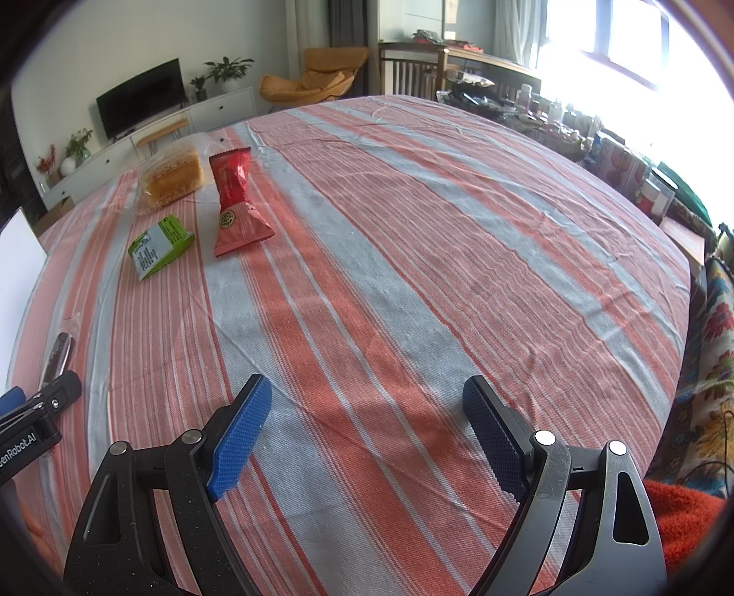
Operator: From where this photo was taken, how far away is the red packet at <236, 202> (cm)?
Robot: It's roughly 17.8 centimeters from the lens.
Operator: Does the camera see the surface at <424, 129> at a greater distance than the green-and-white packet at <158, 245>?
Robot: yes
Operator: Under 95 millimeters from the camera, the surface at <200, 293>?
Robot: no
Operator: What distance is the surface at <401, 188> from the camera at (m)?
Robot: About 0.230 meters from the camera.
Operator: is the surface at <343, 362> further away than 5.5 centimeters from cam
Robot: yes
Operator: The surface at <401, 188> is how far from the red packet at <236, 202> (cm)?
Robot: It comes to 13.8 centimeters.
